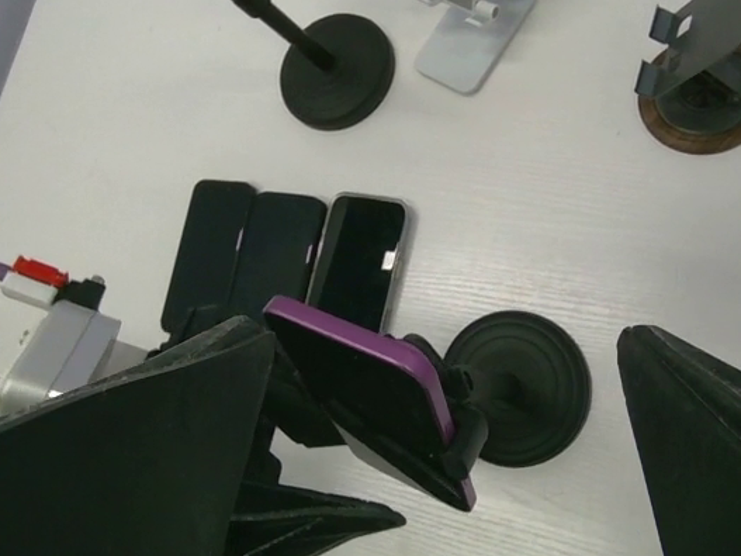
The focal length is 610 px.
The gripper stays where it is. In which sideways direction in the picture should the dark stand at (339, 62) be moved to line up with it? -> right
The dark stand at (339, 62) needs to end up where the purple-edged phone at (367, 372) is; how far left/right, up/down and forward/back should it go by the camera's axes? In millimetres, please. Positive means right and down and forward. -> (+71, +212, -329)
